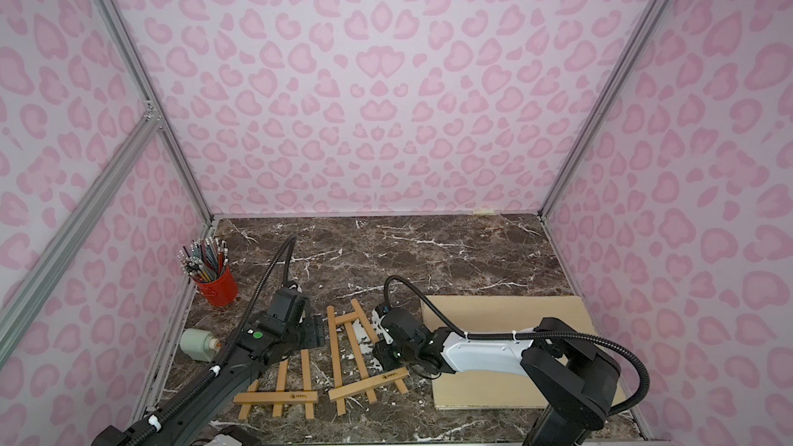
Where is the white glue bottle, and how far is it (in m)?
(194, 343), 0.838 m
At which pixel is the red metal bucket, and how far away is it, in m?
(221, 292), 0.961 m
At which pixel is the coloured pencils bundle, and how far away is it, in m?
(205, 259), 0.973 m
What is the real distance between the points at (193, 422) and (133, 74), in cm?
83.1
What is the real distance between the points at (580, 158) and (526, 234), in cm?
27.5
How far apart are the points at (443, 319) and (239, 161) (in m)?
0.806
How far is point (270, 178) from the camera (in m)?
1.157
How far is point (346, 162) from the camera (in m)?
1.122
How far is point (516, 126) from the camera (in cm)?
102.2
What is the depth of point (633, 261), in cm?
89.5
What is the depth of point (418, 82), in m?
0.936
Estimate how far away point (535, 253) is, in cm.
112.7
